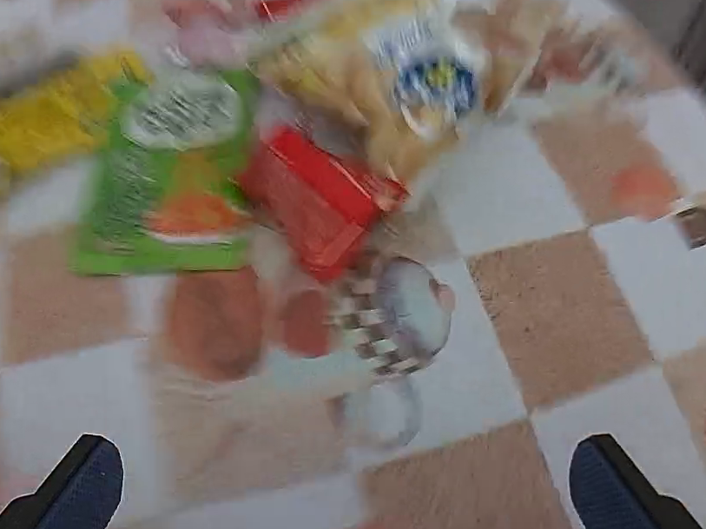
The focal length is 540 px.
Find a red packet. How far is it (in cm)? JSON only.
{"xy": [325, 202], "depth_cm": 19.6}
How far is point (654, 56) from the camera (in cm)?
28.1
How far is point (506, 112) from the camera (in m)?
0.250
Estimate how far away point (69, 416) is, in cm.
17.5
